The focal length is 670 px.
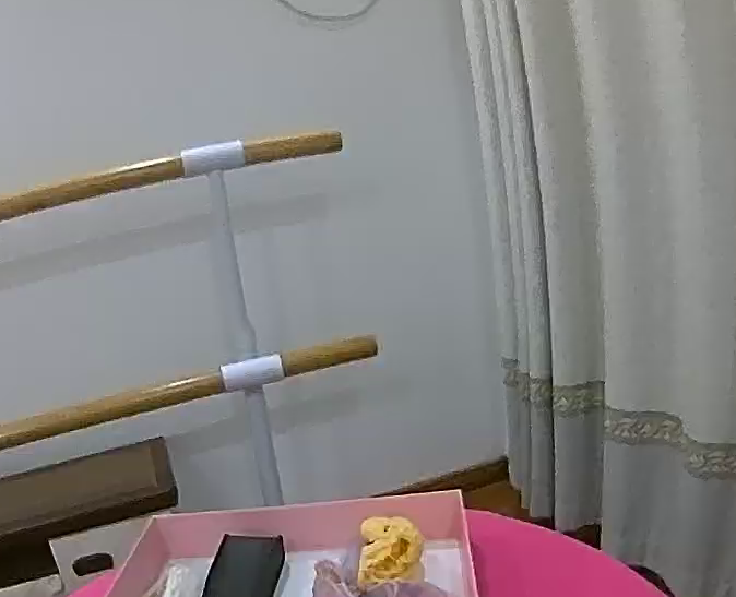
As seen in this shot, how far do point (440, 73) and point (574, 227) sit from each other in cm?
67.6

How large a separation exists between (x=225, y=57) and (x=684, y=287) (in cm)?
124.2

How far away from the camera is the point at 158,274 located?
1.692 m

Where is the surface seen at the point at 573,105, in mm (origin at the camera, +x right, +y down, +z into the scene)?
(473, -463, 1481)

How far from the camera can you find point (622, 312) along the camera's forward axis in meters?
1.387

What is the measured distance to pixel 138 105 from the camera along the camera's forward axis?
1.622 m

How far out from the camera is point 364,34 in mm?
1810

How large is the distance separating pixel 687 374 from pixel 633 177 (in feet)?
1.363

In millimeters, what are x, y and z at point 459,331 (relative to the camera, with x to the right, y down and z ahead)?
(277, 96, 2048)

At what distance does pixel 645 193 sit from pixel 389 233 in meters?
0.798

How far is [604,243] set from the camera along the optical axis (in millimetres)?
1410

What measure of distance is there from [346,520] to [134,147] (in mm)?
1339

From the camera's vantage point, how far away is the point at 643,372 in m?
1.387

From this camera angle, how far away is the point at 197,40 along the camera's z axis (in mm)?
1653

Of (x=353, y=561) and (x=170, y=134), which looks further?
(x=170, y=134)

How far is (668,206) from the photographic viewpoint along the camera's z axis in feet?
4.123

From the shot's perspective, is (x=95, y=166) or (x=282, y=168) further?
(x=282, y=168)

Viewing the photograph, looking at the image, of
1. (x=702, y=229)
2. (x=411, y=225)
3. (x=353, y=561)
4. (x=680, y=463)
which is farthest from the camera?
(x=411, y=225)

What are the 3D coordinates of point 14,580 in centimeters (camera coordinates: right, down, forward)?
(-82.7, 62.5, 131.3)

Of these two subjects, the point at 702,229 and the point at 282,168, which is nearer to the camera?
the point at 702,229

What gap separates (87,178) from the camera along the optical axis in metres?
1.328

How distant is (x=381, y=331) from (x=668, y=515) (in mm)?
950

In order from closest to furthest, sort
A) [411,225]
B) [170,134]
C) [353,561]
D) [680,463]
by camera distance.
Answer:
[353,561] < [680,463] < [170,134] < [411,225]
